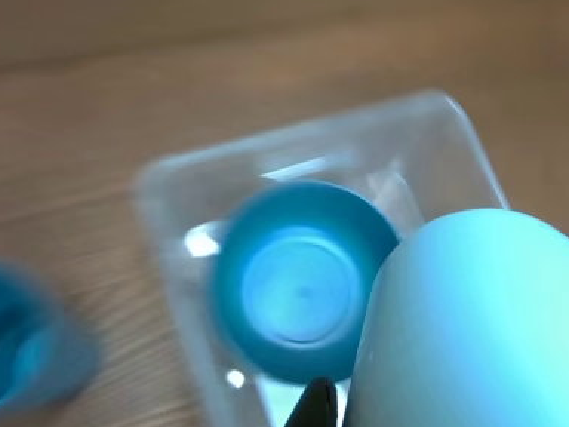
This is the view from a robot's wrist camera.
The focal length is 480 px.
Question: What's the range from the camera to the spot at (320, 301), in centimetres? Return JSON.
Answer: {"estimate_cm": 44.6}

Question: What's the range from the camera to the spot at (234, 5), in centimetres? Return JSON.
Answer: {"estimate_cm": 59.0}

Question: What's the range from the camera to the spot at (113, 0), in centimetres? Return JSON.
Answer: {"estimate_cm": 57.8}

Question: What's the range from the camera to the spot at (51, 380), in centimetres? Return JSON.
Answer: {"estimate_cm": 34.9}

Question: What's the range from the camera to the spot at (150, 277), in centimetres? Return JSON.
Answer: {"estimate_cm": 47.5}

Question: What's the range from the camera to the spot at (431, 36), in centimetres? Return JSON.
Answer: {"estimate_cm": 60.1}

